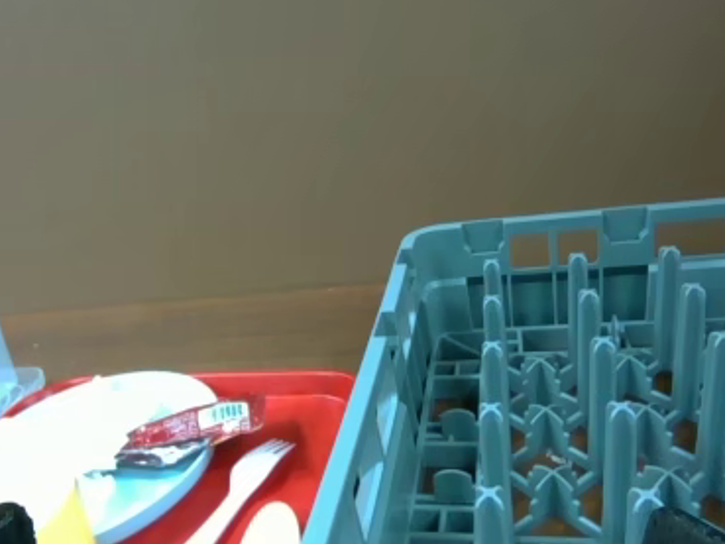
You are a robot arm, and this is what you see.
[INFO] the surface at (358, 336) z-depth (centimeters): 54.6
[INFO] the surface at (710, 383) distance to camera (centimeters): 32.0
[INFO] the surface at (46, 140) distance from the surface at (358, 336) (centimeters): 37.6
